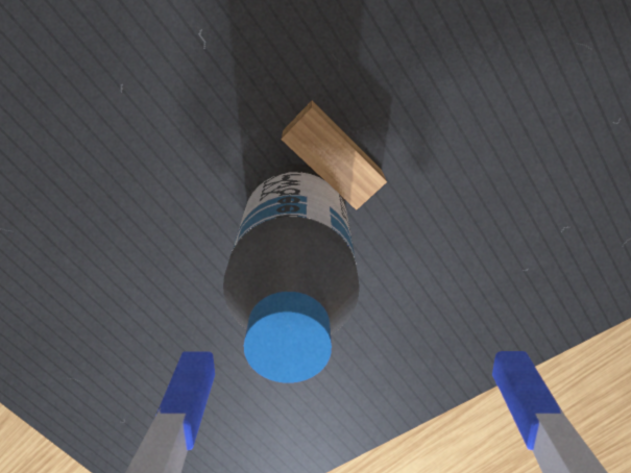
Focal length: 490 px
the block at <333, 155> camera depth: 0.249 m
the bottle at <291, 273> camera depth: 0.181 m
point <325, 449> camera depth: 0.363 m
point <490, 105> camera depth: 0.258 m
